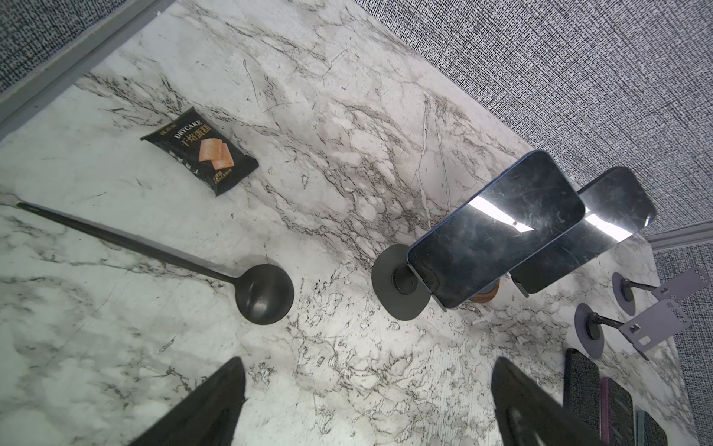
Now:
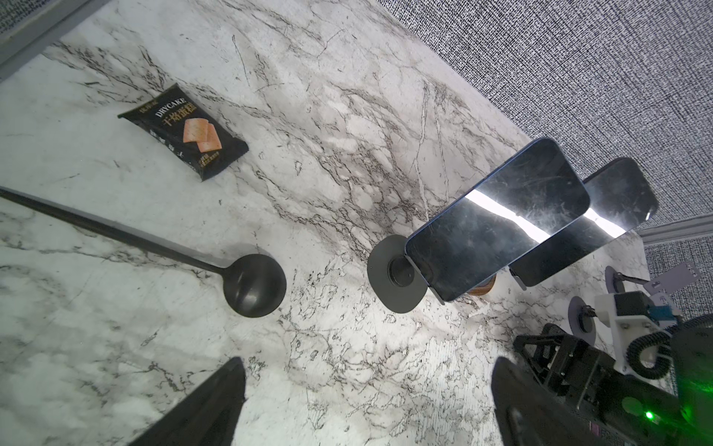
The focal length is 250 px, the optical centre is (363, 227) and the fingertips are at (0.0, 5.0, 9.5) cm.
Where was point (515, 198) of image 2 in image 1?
[511, 208]
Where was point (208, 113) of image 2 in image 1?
[222, 133]
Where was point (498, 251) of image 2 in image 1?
[497, 259]
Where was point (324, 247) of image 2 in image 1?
[330, 256]
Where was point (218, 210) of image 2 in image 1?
[230, 223]
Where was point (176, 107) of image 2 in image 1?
[192, 129]
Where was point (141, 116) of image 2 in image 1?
[161, 138]
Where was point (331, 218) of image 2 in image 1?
[336, 229]
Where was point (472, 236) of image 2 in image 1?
[471, 244]
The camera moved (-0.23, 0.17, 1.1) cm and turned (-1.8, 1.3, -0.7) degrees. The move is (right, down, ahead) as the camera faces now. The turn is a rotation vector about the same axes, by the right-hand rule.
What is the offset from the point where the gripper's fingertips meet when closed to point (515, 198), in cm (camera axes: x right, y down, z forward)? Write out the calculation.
In image 1: (511, 208)
Lens distortion: small
With the camera's turn undone = (511, 208) rotated by (1.8, -1.3, 0.7) degrees = (504, 202)
Disparity in x = 504 - 515 = -11 px
Pixels from centre = 504 - 363 = 141 px
Depth = (focal length × move right - pixels from centre × move ahead) / disparity = (250 × (-0.23) - 141 × 1.1) / (-11) = (-57.5 - 155.1) / (-11) = -212.6 / (-11) = 19.3 cm
Right of the camera = (x - centre x) × depth / focal length = (515 - 363) × 19.3 / 250 = 11.7 cm
Down from the camera = (y - centre y) × depth / focal length = (198 - 227) × 19.3 / 250 = -2.2 cm
From the fingertips = (right, down, depth) - fingertips = (11.7, -2.2, 19.3) - (0.0, 5.0, 9.5) = (11.7, -7.2, 9.8) cm
If I closed now, would that point be between the fingertips? no
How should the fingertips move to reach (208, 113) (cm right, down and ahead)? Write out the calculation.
In image 1: (222, 133)
Lens distortion: small
With the camera's turn undone = (222, 133) rotated by (1.8, -1.3, 0.7) degrees = (214, 121)
Disparity in y = 121 - 113 = 8 px, too small to triangulate
Depth ≈ 22.1 cm
Right of the camera ≈ -13.8 cm
Down from the camera ≈ -9.4 cm
From the fingertips = (right, down, depth) - fingertips = (-13.8, -9.4, 22.1) - (0.0, 5.0, 9.5) = (-13.8, -14.4, 12.6) cm
If I closed now, would that point be between the fingertips? no
